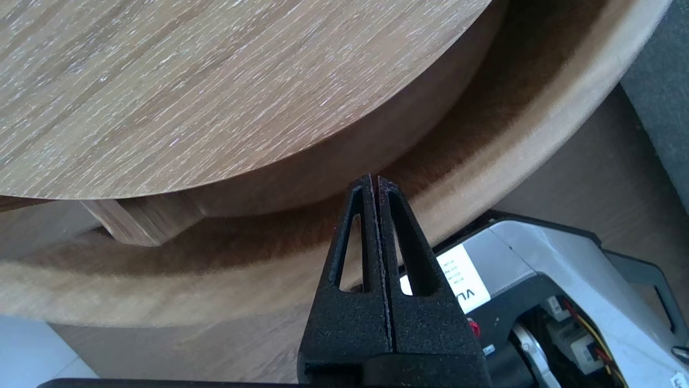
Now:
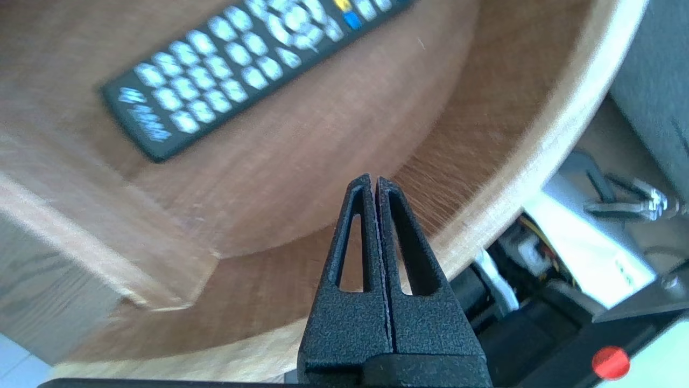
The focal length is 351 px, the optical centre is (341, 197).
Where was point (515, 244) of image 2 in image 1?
[568, 340]
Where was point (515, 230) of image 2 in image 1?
[570, 324]
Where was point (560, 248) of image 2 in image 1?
[616, 353]
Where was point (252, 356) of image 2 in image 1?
out of view
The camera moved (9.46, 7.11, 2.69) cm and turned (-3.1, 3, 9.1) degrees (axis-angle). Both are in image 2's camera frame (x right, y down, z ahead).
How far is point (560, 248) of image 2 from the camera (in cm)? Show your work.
Match in image 1: (616, 353)
Lens distortion: too large to triangulate
Depth by eye ≈ 58.7 cm
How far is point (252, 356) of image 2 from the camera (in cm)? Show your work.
Match in image 1: out of view, so can't triangulate
Depth by eye ≈ 14.2 cm
